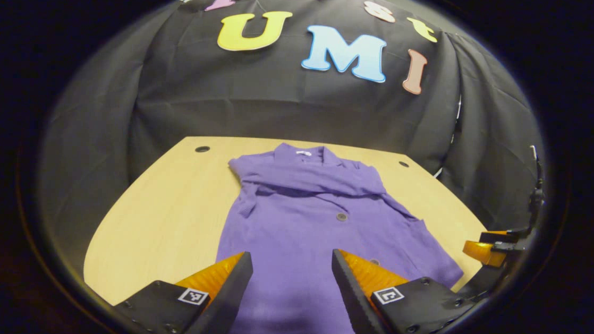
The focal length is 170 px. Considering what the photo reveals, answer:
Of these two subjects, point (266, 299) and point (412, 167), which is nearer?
point (266, 299)

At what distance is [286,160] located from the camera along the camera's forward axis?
21.79 inches

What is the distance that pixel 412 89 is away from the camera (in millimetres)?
661

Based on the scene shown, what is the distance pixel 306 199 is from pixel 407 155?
2.802ft

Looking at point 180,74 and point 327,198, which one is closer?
point 327,198

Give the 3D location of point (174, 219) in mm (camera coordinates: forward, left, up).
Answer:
(257, 244, -114)

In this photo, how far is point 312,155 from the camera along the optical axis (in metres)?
0.644

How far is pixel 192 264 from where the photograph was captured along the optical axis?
0.184m

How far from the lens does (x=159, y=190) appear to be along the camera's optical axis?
1.057 ft

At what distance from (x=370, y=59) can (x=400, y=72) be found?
0.605 feet

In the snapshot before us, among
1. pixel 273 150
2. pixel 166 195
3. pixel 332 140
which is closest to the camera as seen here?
pixel 166 195

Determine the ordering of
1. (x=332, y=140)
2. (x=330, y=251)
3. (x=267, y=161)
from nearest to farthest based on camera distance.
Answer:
(x=330, y=251), (x=267, y=161), (x=332, y=140)

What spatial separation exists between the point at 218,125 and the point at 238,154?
29.9 cm

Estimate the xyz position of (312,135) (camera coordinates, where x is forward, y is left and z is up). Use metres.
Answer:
(0.795, -0.075, 0.170)

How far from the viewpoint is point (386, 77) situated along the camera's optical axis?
638 mm

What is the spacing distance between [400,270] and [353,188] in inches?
9.51

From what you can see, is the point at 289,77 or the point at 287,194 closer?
the point at 287,194

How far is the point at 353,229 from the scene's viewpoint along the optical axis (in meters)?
0.301

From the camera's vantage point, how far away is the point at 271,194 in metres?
0.361

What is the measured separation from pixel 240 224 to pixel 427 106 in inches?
43.46

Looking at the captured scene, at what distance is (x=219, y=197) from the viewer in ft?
1.134

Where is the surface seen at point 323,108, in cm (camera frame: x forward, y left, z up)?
(72.4, -12.2, 30.5)

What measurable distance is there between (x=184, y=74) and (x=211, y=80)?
0.181 meters
